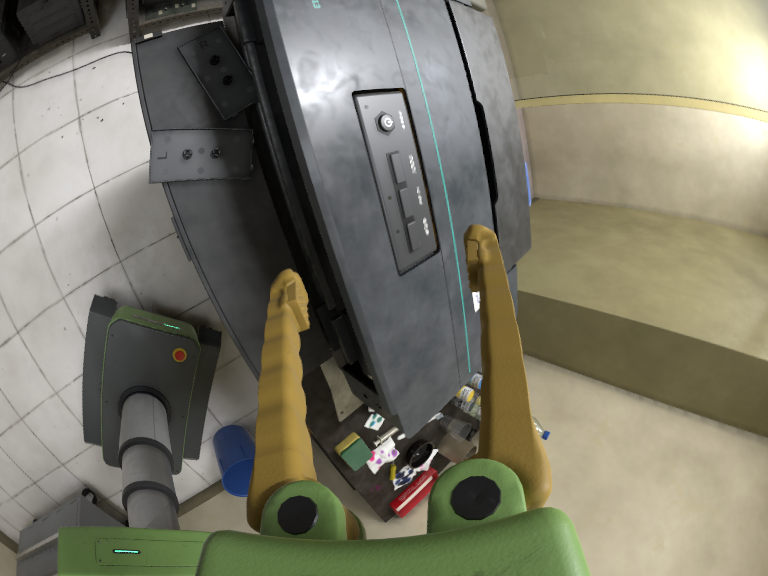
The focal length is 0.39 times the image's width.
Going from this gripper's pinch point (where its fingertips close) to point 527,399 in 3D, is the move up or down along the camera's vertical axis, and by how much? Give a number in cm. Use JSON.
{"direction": "down", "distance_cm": 4.0}

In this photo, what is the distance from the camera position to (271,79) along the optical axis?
0.885 feet

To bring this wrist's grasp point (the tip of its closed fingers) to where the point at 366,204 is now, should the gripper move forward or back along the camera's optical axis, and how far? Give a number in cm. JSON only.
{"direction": "forward", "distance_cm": 10.1}

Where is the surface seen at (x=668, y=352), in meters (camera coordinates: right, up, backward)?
(1.168, -0.265, -0.793)

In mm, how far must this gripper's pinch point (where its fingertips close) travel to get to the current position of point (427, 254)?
182

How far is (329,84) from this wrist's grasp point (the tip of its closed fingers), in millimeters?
180

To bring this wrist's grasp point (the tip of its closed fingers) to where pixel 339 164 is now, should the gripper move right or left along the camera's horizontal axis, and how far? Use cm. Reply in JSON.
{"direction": "left", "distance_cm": 3.9}

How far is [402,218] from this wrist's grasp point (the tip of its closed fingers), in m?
0.148

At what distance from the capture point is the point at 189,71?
240 mm

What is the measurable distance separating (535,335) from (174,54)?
162.1 cm

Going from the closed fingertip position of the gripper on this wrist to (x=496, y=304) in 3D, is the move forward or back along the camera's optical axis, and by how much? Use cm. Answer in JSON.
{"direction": "back", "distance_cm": 7.6}

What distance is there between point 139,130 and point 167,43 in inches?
31.35

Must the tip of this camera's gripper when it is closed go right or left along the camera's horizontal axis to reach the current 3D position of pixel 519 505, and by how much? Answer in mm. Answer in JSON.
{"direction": "right", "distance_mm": 25}

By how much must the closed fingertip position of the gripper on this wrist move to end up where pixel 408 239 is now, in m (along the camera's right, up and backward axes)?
(0.028, 0.039, -0.146)

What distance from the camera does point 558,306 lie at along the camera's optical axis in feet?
3.864

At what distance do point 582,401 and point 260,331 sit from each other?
1.371 m

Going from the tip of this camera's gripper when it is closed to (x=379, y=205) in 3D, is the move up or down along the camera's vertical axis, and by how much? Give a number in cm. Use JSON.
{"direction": "up", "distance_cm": 6.8}

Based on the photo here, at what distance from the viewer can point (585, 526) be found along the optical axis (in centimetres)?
61.4

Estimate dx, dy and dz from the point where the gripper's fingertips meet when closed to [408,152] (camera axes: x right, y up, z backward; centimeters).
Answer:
(2.7, 13.1, -12.0)

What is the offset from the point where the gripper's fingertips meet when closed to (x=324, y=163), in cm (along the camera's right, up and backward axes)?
(-5.0, 9.4, -6.3)
